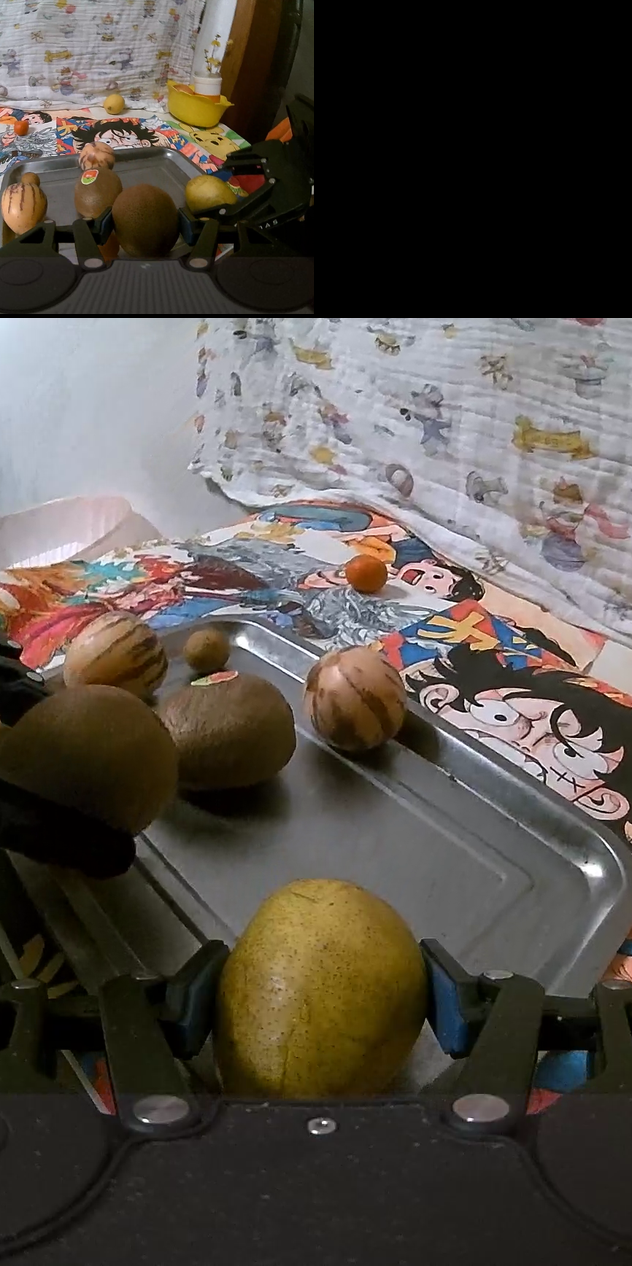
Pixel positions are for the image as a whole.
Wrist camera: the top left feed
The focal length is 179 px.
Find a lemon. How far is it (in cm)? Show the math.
Location: (114, 103)
Edge pixels: (103, 104), (125, 104)
Size in the image = 125 - 103 = 22 px
Actual size: about 5.9 cm
Depth = focal length * actual size / size in the image = 179 * 5.9 / 22 = 48.0 cm
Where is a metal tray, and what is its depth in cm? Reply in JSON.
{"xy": [156, 166], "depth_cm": 30.5}
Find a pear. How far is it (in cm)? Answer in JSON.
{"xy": [207, 193], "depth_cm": 19.5}
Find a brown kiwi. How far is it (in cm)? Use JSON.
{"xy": [145, 220], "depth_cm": 12.0}
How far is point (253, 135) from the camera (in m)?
0.677
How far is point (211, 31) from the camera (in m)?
0.460
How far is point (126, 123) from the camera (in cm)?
42.2
